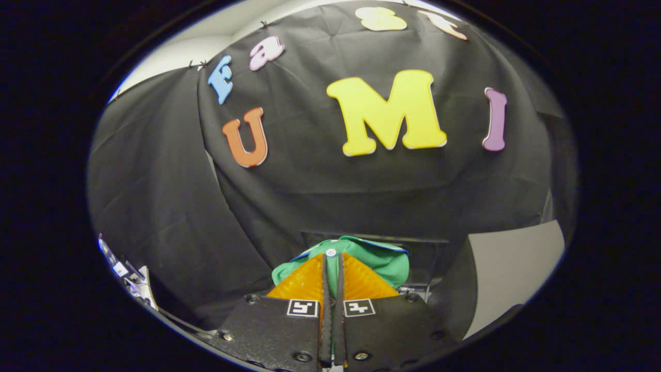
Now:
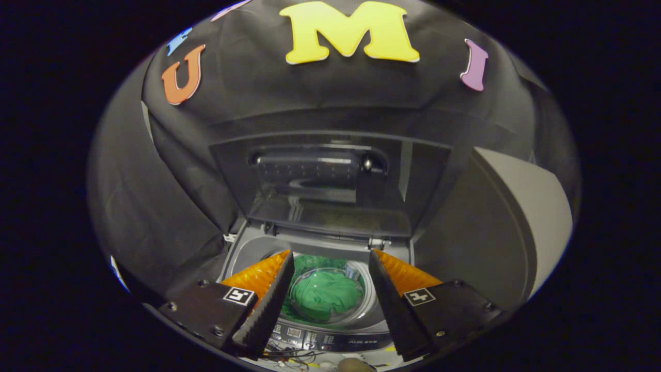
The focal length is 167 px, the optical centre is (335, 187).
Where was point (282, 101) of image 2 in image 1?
[341, 183]
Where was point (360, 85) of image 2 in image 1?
[402, 171]
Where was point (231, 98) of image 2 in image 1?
[296, 174]
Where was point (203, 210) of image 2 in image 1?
[259, 255]
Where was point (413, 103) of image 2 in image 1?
[444, 180]
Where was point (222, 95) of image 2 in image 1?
[288, 170]
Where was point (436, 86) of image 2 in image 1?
[462, 160]
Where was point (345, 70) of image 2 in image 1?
[389, 159]
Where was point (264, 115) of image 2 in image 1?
[327, 193]
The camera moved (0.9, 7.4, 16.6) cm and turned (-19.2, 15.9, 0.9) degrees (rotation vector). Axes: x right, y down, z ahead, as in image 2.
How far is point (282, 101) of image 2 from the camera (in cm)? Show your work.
Match in image 1: (341, 183)
Lens distortion: too large to triangulate
Depth ≈ 41.5 cm
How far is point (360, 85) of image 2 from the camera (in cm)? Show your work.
Match in image 1: (402, 171)
Lens distortion: too large to triangulate
Depth ≈ 37.3 cm
